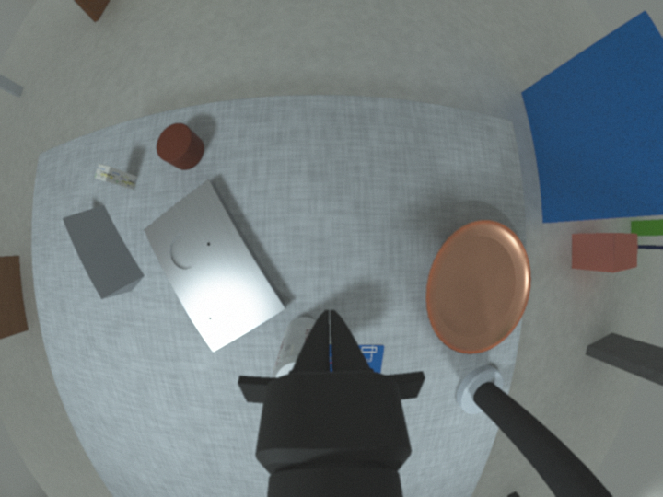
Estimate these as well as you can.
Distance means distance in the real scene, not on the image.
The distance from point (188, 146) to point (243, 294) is 20.1 centimetres.
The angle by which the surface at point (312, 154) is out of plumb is 90 deg.
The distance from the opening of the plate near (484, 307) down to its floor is 1.6 centimetres.
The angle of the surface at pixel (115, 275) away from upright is 29 deg.
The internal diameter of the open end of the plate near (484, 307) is 20.1 centimetres.
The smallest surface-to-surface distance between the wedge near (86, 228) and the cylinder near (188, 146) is 14.3 centimetres.
